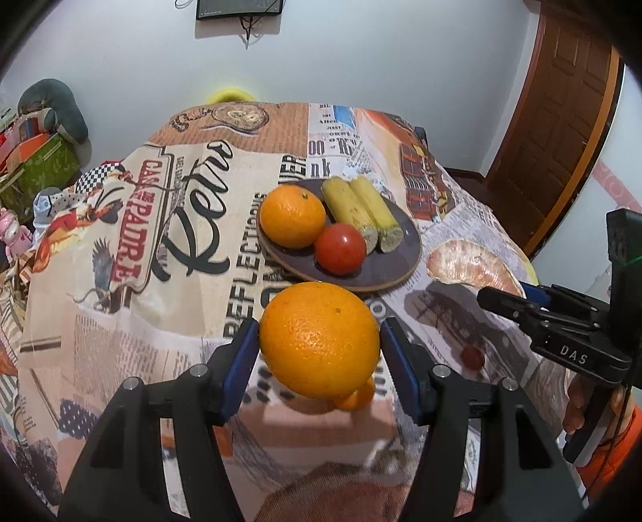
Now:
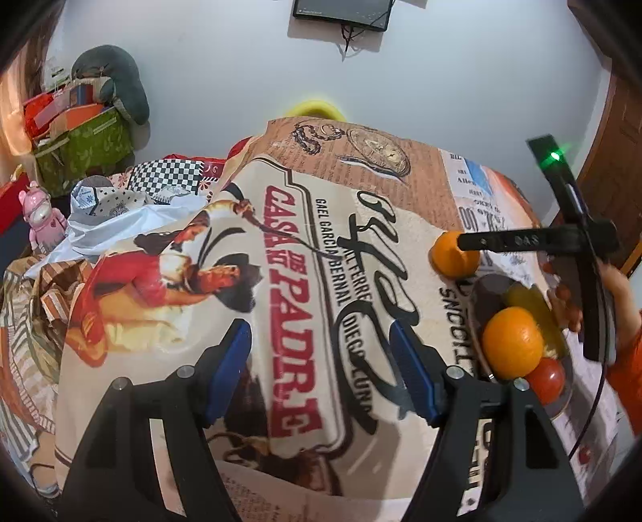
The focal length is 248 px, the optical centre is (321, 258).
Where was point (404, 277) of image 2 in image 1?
[223, 191]
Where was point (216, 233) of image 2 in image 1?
[106, 191]
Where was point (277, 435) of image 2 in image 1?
[113, 279]
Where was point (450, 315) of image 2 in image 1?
[252, 210]
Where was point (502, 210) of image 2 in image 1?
[362, 135]
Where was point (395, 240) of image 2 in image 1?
[226, 169]
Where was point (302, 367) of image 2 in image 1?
[135, 247]
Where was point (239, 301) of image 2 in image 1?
[110, 218]
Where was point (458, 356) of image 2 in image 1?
[246, 236]
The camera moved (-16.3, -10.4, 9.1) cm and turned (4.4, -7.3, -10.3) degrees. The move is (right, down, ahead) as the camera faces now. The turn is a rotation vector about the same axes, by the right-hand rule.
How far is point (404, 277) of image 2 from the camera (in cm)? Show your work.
Same point in image 1: (223, 191)
Lens distortion: too large to triangulate
Depth ≈ 24.0 cm
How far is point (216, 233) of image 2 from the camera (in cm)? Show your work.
Same point in image 1: (106, 191)
Lens distortion: too large to triangulate
Depth ≈ 19.1 cm
